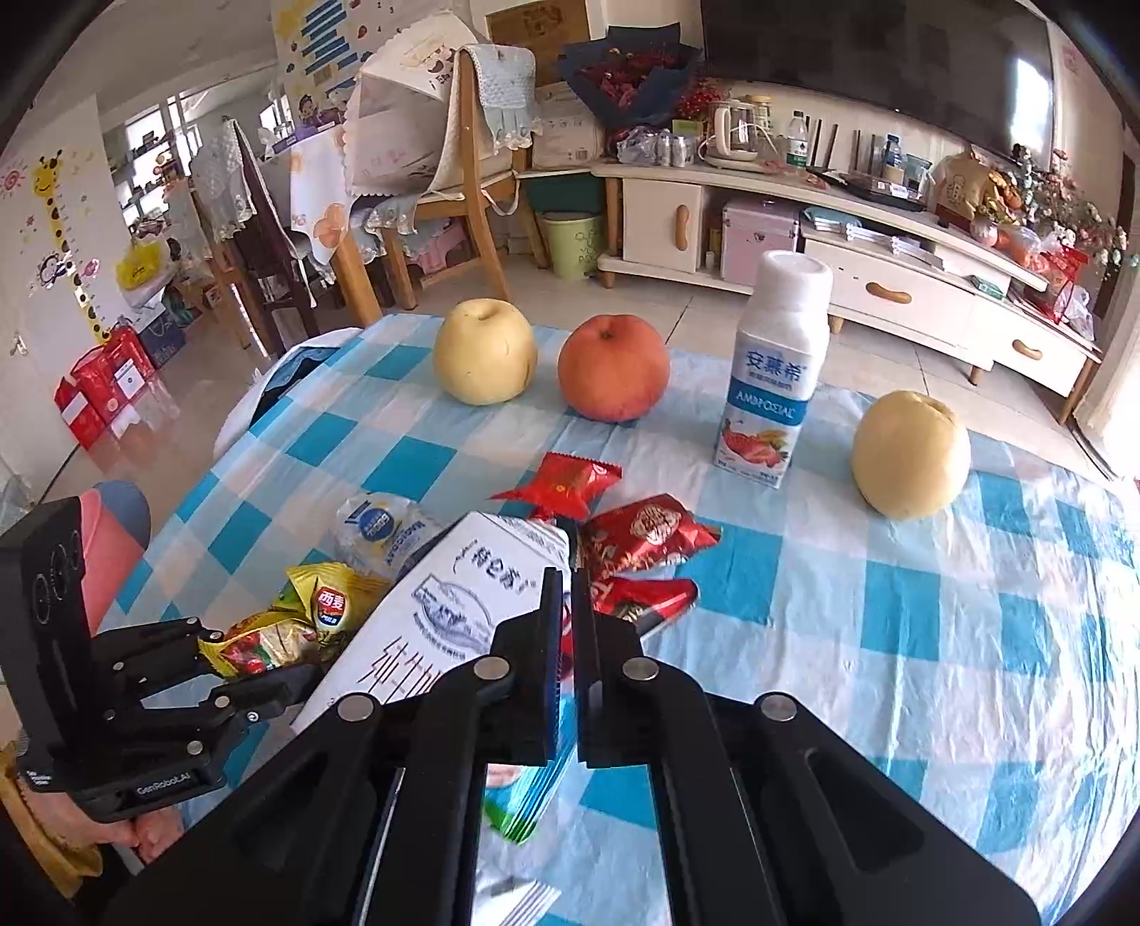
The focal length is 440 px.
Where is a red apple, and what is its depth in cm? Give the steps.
Location: (615, 361)
Endpoints: (558, 368), (669, 368)
Apparent span = 669 − 558 = 111 px
True span ≈ 7.4 cm
Depth = focal length × true span ÷ apparent span = 440 × 7.4 ÷ 111 = 29.3 cm
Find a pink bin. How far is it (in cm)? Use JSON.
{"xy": [757, 226], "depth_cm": 98.3}
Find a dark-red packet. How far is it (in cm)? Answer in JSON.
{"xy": [650, 532], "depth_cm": 20.8}
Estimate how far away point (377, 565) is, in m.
0.23
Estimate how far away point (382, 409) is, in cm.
35.2
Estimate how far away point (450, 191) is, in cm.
112.6
